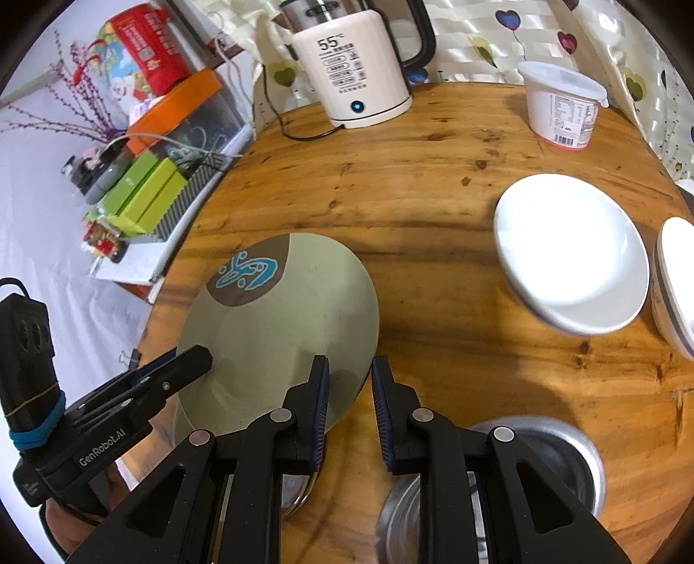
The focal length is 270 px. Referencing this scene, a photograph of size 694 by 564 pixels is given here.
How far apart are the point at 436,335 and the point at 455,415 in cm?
5.8

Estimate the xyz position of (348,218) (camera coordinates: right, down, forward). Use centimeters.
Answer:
(0.2, -7.6, 25.9)

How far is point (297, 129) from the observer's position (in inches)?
16.64

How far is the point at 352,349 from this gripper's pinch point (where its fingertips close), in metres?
0.010

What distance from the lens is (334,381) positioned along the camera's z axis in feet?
0.421

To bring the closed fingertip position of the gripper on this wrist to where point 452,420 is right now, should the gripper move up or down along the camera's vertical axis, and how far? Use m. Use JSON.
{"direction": "down", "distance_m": 0.044}

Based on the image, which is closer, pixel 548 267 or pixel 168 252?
pixel 548 267

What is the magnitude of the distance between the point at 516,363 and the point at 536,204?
10.4cm

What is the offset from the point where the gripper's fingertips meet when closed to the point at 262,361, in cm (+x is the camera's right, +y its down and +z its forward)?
(-5.2, 0.4, 2.3)

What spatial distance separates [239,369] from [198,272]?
0.224 metres

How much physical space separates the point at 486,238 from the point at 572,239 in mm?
76

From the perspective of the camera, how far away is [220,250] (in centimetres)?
32.0

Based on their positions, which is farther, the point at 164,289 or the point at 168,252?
the point at 168,252

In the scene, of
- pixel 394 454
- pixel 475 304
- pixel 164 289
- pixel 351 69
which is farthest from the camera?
pixel 164 289

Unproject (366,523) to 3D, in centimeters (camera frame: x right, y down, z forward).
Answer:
(1.3, 15.5, 13.1)

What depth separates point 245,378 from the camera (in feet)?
0.493

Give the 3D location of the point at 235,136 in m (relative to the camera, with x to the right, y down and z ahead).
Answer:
(-0.291, -0.416, 0.567)

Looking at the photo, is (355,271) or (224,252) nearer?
(355,271)

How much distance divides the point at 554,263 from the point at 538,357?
63 millimetres

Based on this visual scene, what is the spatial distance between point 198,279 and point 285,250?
0.200 meters

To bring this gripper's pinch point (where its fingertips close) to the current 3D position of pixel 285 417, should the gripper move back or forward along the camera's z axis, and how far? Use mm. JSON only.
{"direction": "back", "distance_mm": 54}

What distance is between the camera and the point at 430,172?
25.1 centimetres

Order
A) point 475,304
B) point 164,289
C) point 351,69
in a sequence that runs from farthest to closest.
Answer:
point 164,289 → point 351,69 → point 475,304

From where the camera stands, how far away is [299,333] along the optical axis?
0.499 feet

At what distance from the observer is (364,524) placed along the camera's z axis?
13.1 cm

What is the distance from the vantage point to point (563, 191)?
4.86 inches

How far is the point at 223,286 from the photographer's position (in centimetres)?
18.6
